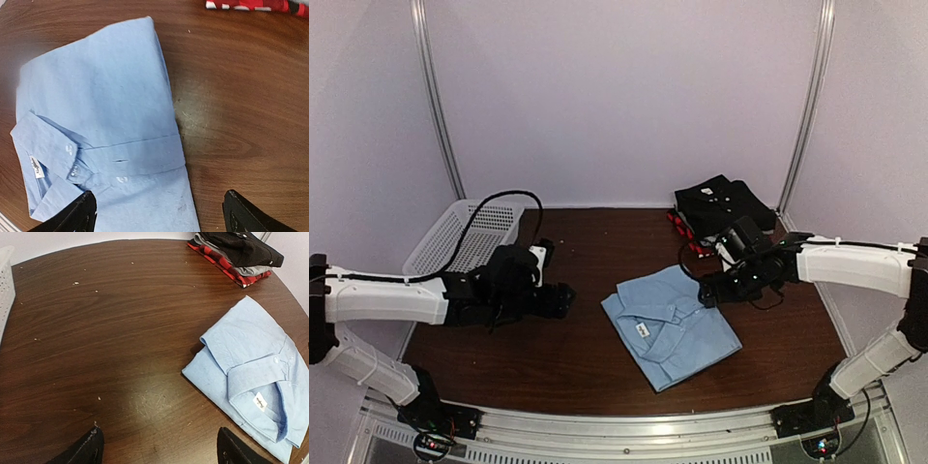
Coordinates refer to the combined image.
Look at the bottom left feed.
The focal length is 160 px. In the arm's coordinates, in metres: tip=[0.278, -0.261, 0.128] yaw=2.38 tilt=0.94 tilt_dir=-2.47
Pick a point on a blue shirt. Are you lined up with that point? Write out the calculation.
Blue shirt: pixel (246, 341)
Going straight down, the gripper lands at: (142, 435)
Offset right in the picture ≈ 0.161 m
Offset up in the picture ≈ 0.138 m
Picture right, in the arm's axes = (cos(yaw), sin(yaw)) = (cos(2.38), sin(2.38)) = (-0.724, 0.690)
Picture up, in the arm's axes = (-sin(yaw), cos(yaw)) = (-0.690, -0.724)
Move = offset right × picture right + offset up × picture up = 0.161 × (-0.724, 0.690) + 0.138 × (-0.690, -0.724) = (-0.212, 0.011) m
Goal = tip + move = (0.278, -0.261) + (-0.212, 0.011) = (0.066, -0.250) m
Distance to move = √((-0.212)² + 0.011²) = 0.212 m
Lined up (within 0.02 m)? 0.212 ≥ 0.02, so no
